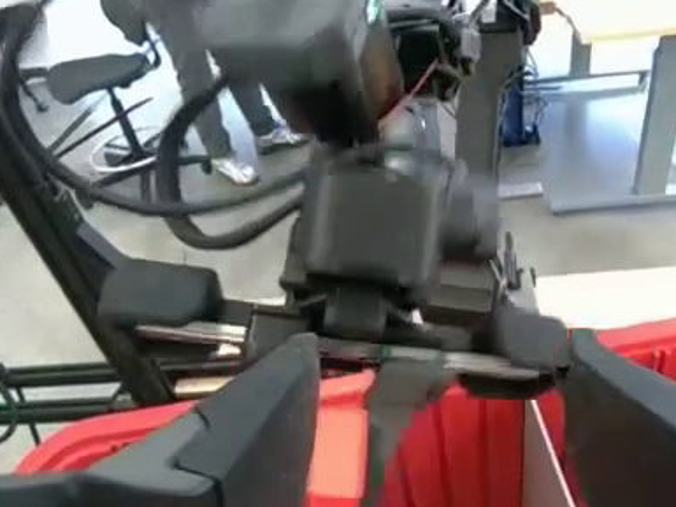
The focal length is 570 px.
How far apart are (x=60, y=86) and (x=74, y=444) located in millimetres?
2743

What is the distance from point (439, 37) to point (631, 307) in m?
0.54

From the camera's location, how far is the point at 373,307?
8.34 inches

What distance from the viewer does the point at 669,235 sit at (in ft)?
6.55

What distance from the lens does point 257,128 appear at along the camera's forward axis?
3100 millimetres

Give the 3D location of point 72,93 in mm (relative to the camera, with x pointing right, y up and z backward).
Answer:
(-1207, 733, -2764)

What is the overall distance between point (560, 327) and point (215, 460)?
197 millimetres

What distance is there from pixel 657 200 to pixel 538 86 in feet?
3.36

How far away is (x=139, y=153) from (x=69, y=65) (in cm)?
49.7

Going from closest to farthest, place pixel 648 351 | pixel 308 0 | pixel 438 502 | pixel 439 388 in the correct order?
pixel 308 0 → pixel 439 388 → pixel 648 351 → pixel 438 502

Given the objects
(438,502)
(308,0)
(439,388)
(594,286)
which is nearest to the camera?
(308,0)

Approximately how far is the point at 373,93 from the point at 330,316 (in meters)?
0.08

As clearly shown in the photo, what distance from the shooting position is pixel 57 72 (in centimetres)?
278.7

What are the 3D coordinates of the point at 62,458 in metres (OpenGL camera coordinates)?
(-0.184, -0.139, -0.400)

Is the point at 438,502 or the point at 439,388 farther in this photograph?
the point at 438,502

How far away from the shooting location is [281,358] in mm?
92

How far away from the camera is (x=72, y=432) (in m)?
0.41

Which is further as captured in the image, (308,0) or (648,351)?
(648,351)

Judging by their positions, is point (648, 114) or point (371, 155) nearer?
point (371, 155)

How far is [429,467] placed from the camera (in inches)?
17.22

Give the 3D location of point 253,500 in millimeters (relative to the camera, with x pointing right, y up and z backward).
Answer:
(-10, -28, -66)

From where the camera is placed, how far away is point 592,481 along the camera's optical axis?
8.3 centimetres

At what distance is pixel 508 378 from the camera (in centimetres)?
24.5
